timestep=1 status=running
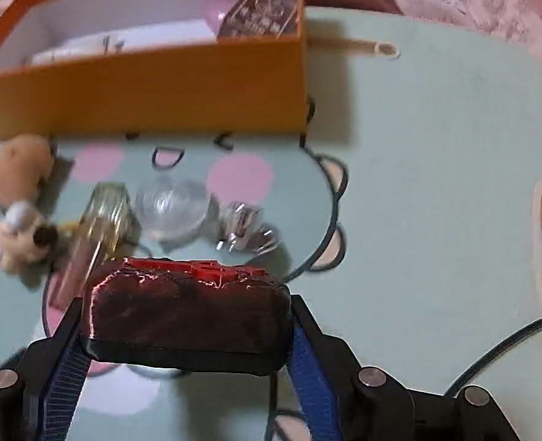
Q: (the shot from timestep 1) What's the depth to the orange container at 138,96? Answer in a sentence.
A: The orange container at 138,96 sits 7.4 inches from the camera.
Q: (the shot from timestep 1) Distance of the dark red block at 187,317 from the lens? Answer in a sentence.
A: From the look of it, the dark red block at 187,317 is 3.9 inches from the camera.
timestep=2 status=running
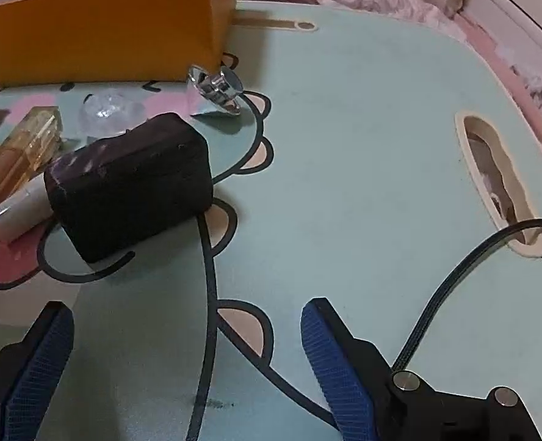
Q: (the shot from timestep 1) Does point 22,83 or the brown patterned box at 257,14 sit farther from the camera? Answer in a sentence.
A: Given point 22,83 and the brown patterned box at 257,14, the farther one from the lens is the brown patterned box at 257,14.
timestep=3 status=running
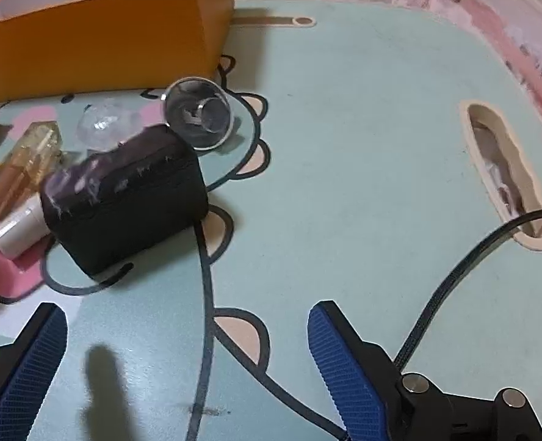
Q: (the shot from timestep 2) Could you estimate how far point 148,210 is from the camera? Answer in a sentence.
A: Point 148,210 appears at a camera distance of 5.1 inches.
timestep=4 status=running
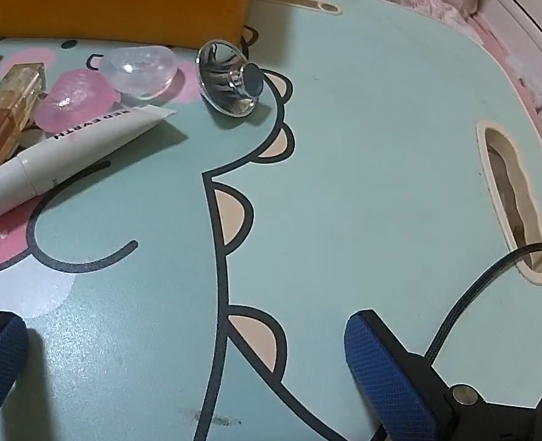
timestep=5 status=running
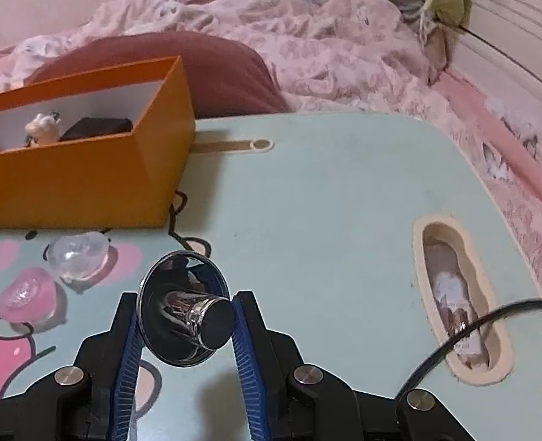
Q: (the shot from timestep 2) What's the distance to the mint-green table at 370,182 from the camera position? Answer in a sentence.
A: The image puts the mint-green table at 370,182 at a depth of 6.7 inches.
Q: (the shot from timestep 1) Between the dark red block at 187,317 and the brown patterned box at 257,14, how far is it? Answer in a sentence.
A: The Euclidean distance from the brown patterned box at 257,14 to the dark red block at 187,317 measures 8.0 inches.
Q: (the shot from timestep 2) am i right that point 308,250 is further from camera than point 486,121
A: no
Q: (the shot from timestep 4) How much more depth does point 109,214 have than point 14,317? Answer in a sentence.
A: Along the viewing axis, point 109,214 lies beyond point 14,317 by 1.5 inches.
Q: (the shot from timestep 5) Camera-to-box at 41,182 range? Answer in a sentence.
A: The box at 41,182 sits 7.6 inches from the camera.
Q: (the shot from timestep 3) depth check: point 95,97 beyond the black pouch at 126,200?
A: yes
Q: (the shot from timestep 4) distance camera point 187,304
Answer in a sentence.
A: The estimated depth of point 187,304 from the camera is 4.5 inches.
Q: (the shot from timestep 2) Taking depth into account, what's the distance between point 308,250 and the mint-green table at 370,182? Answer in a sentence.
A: The mint-green table at 370,182 lies at a distance from point 308,250 of about 2.0 inches.
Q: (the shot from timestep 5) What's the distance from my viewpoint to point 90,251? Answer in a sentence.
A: Point 90,251 has a depth from the camera of 7.6 inches.
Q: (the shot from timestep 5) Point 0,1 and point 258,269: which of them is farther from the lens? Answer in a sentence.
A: In terms of distance to the camera, between point 0,1 and point 258,269 the larger belongs to point 0,1.
